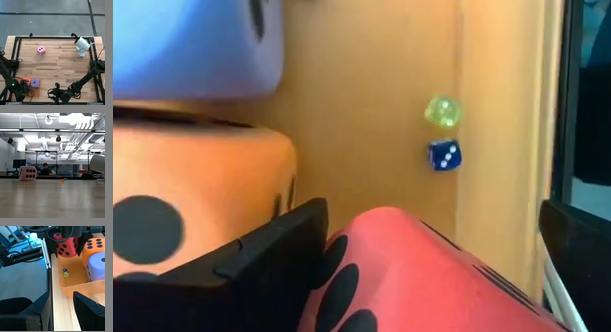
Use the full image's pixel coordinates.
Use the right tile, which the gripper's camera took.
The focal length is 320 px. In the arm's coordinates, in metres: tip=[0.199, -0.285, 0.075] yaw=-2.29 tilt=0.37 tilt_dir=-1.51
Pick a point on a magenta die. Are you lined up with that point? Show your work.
Magenta die: at (421, 277)
Going straight down, the gripper lands at: (433, 217)
Offset right in the image ≈ -0.020 m
Offset up in the image ≈ 0.001 m
Image right, in the arm's axes = (cos(yaw), sin(yaw)) = (cos(-2.29), sin(-2.29)) = (-0.659, -0.752)
Image up, in the arm's axes = (-sin(yaw), cos(yaw)) = (0.752, -0.659)
Move = offset right · image right + offset up · image up = -0.020 · (-0.659, -0.752) + 0.001 · (0.752, -0.659) = (0.014, 0.014) m
Target = tip + move = (0.199, -0.285) + (0.014, 0.014) = (0.213, -0.271) m
Distance to move = √(0.014² + 0.014²) = 0.01980 m
Lined up (within 0.02 m)? 0.01980 < 0.02, so yes
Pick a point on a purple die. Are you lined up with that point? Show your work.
Purple die: at (179, 36)
Going straight down, the gripper lands at: (433, 217)
Offset right in the image ≈ -0.068 m
Offset up in the image ≈ 0.052 m
Image right, in the arm's axes = (cos(yaw), sin(yaw)) = (cos(-2.29), sin(-2.29)) = (-0.659, -0.752)
Image up, in the arm's axes = (-sin(yaw), cos(yaw)) = (0.752, -0.659)
Move = offset right · image right + offset up · image up = -0.068 · (-0.659, -0.752) + 0.052 · (0.752, -0.659) = (0.084, 0.017) m
Target = tip + move = (0.199, -0.285) + (0.084, 0.017) = (0.283, -0.268) m
Distance to move = √(0.084² + 0.017²) = 0.086 m
Lined up (within 0.02 m)? 0.086 ≥ 0.02, so no
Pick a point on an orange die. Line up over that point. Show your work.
Orange die: at (179, 194)
Going straight down, the gripper lands at: (433, 217)
Offset right in the image ≈ -0.069 m
Offset up in the image ≈ 0.015 m
Image right, in the arm's axes = (cos(yaw), sin(yaw)) = (cos(-2.29), sin(-2.29)) = (-0.659, -0.752)
Image up, in the arm's axes = (-sin(yaw), cos(yaw)) = (0.752, -0.659)
Move = offset right · image right + offset up · image up = -0.069 · (-0.659, -0.752) + 0.015 · (0.752, -0.659) = (0.057, 0.042) m
Target = tip + move = (0.199, -0.285) + (0.057, 0.042) = (0.256, -0.243) m
Distance to move = √(0.057² + 0.042²) = 0.071 m
Already lined up (within 0.02 m)? 0.071 ≥ 0.02, so no
